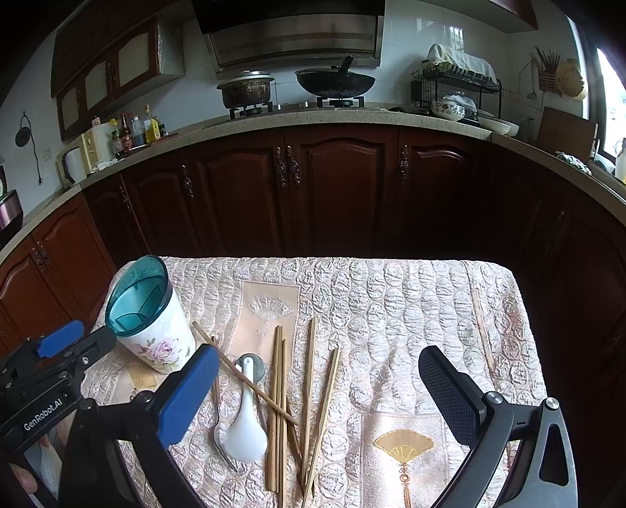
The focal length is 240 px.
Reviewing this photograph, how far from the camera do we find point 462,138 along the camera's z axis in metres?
0.67

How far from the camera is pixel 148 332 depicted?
0.763ft

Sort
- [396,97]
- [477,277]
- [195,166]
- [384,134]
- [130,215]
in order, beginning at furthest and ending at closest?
1. [396,97]
2. [130,215]
3. [195,166]
4. [384,134]
5. [477,277]

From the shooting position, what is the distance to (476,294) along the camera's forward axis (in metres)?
0.33

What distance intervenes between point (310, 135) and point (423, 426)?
0.83 m

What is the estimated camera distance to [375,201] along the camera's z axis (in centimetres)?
86.5

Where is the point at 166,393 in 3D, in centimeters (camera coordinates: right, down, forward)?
(-5.2, 4.1, 6.5)

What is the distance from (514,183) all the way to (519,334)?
618 millimetres

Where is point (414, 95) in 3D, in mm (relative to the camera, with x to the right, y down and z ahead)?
(537, -991, 969)

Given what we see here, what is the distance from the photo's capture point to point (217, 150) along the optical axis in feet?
2.44

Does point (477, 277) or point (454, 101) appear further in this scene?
point (454, 101)

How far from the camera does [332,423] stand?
241 mm

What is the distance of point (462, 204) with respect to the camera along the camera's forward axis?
0.83m

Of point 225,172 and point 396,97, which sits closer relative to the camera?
point 225,172

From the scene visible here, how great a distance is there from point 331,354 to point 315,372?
1.35 inches

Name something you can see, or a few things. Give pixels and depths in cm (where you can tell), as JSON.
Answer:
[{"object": "white ceramic spoon", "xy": [245, 422], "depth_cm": 24.3}, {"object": "pink quilted cloth", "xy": [411, 305], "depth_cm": 34.4}, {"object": "dish rack", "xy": [458, 90]}]

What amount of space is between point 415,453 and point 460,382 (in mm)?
212

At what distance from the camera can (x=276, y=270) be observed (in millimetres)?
390
